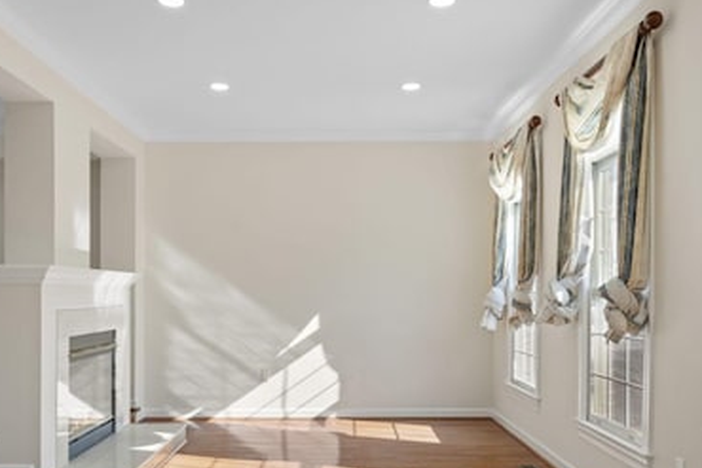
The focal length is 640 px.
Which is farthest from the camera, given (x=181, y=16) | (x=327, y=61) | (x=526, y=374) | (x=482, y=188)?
(x=482, y=188)

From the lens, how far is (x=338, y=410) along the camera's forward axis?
6643 mm

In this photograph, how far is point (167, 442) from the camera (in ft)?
16.6

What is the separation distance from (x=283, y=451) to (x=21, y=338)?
2.28 m

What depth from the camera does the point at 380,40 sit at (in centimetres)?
447

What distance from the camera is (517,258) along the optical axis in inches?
226

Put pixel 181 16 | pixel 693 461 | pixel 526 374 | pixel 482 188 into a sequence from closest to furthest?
1. pixel 693 461
2. pixel 181 16
3. pixel 526 374
4. pixel 482 188

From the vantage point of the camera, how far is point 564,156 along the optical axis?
14.8 ft

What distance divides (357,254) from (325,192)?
0.74 meters

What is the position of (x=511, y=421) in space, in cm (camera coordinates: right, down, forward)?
(151, 178, 599)

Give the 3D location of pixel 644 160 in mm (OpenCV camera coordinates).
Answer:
(1476, -365, 3332)

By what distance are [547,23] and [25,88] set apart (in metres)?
3.41

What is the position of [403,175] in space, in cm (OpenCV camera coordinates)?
(54, -60, 688)

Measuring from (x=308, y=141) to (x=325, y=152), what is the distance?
0.21 metres

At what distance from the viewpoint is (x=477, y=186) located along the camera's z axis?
6912mm

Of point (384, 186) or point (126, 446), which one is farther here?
point (384, 186)

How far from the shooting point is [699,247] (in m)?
2.99

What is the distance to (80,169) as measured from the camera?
16.6 ft

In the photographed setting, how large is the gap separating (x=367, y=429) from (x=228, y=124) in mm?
3315

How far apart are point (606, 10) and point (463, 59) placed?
1.13 metres

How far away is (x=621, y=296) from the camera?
3365 millimetres

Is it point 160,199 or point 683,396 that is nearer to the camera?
point 683,396

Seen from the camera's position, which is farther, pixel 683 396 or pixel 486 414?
pixel 486 414
